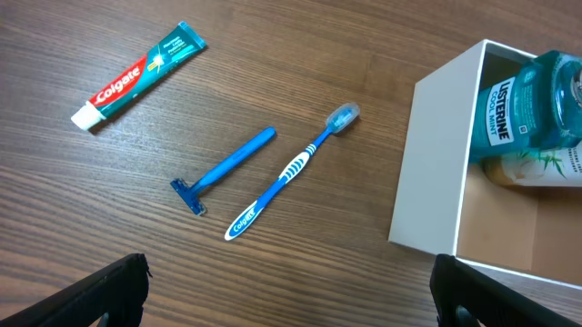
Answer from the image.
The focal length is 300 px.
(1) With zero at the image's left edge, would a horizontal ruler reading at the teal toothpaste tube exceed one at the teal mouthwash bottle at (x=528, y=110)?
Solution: no
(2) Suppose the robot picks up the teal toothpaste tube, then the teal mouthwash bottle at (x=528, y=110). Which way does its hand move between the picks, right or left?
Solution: right
